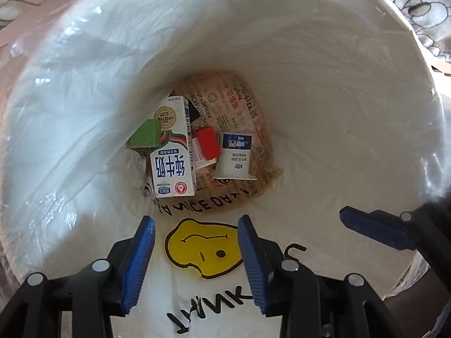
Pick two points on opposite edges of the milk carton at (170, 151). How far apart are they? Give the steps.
Real size ≈ 11.5 cm
Edge pixels: (166, 99), (175, 197)
Size in the image = sqrt((175 - 166)^2 + (197 - 99)^2) = 98 px
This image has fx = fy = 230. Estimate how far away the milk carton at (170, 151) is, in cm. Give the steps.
Distance from the camera = focal length * real size / size in the image = 230 * 11.5 / 98 = 27.0 cm
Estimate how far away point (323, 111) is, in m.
0.181
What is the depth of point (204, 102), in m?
0.321
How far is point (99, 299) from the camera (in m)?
0.060
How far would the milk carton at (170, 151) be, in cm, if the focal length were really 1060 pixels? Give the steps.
Distance from the camera = focal length * real size / size in the image = 1060 * 11.5 / 98 = 124.4 cm
